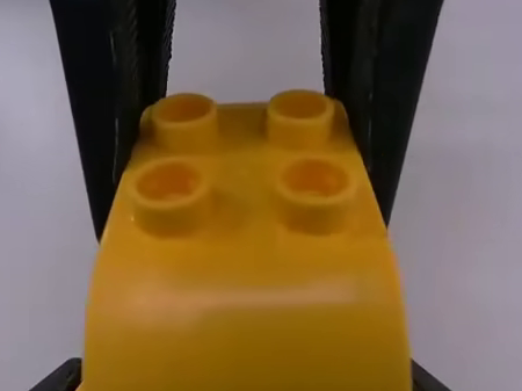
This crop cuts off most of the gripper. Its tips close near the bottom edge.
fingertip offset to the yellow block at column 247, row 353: Right by 1 millimetre, up by 39 millimetres, back by 33 millimetres
